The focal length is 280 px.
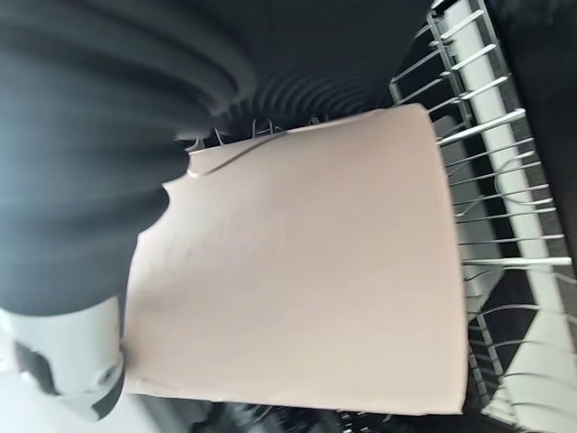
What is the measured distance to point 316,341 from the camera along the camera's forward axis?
0.062 metres

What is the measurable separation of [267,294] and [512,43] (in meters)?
0.212

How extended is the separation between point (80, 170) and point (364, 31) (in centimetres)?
5.5

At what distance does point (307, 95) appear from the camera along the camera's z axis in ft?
0.273

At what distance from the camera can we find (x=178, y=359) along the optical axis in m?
0.073

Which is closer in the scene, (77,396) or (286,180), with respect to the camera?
(77,396)

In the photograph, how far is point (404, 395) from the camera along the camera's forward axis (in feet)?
0.186

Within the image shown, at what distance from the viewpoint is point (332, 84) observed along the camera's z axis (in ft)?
0.262

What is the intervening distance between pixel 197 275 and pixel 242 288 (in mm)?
13

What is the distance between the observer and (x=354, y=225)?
0.069m

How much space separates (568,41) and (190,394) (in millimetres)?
224

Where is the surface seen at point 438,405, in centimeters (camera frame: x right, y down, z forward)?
(3.2, 3.4, 5.7)

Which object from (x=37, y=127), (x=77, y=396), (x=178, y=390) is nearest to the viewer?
(x=37, y=127)

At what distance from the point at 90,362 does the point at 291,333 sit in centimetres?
3.9

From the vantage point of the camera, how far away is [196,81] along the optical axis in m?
0.043

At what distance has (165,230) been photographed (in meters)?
0.075

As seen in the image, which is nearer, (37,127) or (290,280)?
(37,127)

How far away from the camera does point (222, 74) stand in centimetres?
5.0

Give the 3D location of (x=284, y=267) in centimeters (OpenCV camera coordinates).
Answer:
(0.2, 0.9, 7.2)

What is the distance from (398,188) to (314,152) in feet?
0.099

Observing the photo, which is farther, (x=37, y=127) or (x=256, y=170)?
(x=256, y=170)

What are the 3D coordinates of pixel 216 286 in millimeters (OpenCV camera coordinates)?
(-15, 14, 74)

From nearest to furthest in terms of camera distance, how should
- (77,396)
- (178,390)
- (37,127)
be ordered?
(37,127) → (77,396) → (178,390)
